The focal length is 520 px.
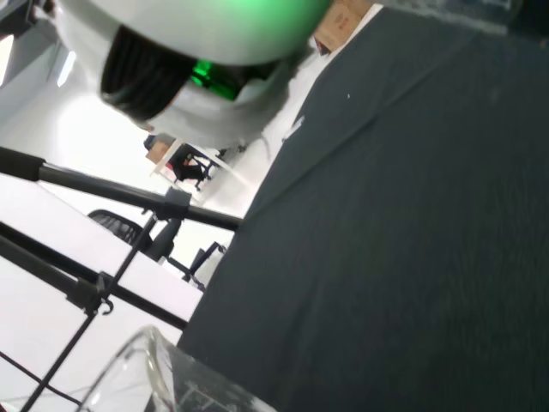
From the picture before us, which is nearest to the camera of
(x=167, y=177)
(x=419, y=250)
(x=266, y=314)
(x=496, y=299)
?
(x=496, y=299)

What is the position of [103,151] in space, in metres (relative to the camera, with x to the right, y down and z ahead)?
(-1.787, -0.571, 5.423)

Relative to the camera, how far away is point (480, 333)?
0.189 m

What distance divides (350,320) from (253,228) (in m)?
0.287

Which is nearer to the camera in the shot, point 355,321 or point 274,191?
point 355,321

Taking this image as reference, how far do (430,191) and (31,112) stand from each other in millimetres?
5870

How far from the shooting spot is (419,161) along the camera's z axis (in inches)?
12.45

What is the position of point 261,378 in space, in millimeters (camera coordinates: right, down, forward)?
(-9, 103, 314)

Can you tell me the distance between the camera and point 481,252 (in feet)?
0.709

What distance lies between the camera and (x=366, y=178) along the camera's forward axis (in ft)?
1.216

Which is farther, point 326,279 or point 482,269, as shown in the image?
point 326,279

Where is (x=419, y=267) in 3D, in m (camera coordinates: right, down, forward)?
(0.067, 0.028, 0.247)

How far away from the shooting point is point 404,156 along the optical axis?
0.339 metres

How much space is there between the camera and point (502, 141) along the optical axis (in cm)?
25.5

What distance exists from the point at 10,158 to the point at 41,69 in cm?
587.8

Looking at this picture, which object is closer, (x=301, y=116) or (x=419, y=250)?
(x=419, y=250)

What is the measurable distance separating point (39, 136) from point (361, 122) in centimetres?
548.2

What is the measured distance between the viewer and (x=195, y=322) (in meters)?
0.507

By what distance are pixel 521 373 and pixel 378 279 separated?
0.110 metres

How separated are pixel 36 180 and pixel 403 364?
53.7cm

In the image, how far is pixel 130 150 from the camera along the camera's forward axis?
17.859 ft

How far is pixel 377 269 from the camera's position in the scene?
27.7cm

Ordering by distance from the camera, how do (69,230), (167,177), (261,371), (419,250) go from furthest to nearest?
(167,177) > (69,230) > (261,371) > (419,250)
